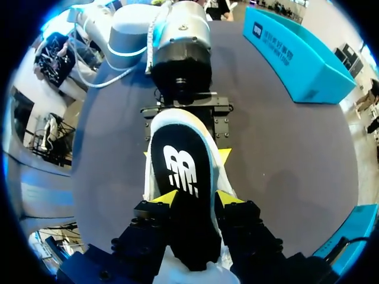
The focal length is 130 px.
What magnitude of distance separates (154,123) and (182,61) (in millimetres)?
64

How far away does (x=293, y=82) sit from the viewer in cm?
20.3

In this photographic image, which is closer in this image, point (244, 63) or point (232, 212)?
point (232, 212)

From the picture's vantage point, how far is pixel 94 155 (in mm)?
227

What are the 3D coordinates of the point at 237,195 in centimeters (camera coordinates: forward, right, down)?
(18.5, 6.5, 8.2)

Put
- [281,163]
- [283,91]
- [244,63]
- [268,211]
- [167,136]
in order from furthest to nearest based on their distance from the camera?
[244,63], [283,91], [281,163], [268,211], [167,136]

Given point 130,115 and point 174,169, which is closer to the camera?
point 174,169

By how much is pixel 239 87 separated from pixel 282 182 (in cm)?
21.6

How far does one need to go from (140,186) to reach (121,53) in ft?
0.908

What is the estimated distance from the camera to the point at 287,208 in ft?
0.547

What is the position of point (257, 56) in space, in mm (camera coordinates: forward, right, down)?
(280, 187, -279)

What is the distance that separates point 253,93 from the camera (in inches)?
9.37

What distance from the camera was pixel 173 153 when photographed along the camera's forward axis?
11.3 centimetres

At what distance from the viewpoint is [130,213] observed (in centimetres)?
18.6

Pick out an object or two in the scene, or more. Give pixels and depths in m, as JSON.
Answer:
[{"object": "black insole", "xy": [181, 171], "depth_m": 0.117}]

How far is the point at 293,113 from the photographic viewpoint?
0.218 meters

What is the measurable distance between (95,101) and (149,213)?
408 mm

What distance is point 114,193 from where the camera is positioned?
0.654 feet
